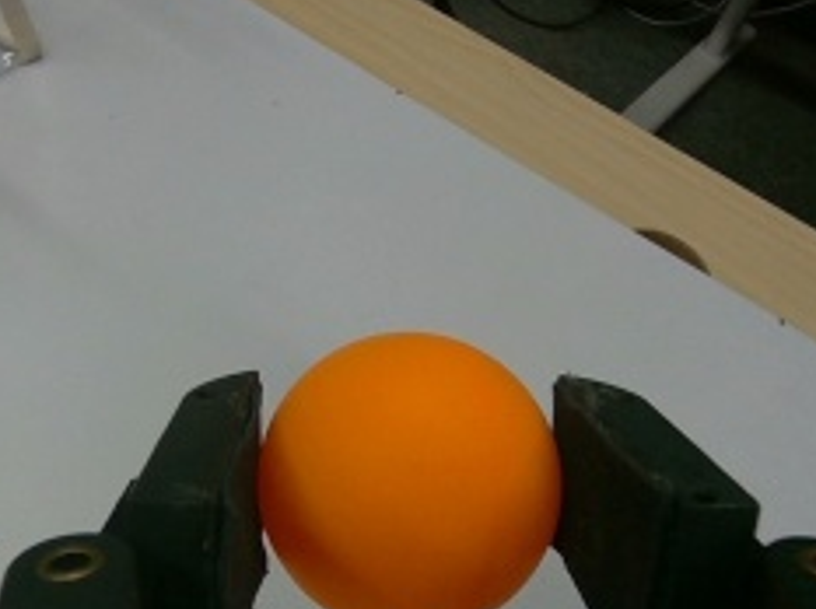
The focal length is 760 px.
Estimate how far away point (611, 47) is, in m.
1.456
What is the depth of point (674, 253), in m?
0.355
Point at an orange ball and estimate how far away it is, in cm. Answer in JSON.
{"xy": [411, 484], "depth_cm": 8.2}
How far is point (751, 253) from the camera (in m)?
0.361
